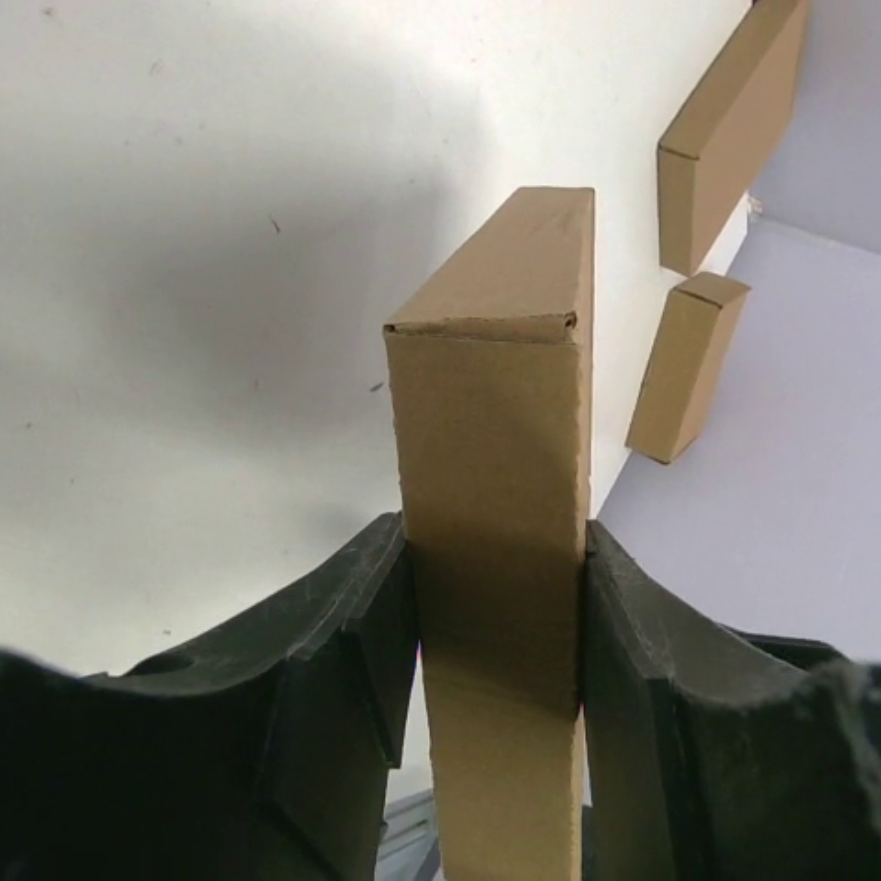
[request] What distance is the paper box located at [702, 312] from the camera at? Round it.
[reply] 27 in
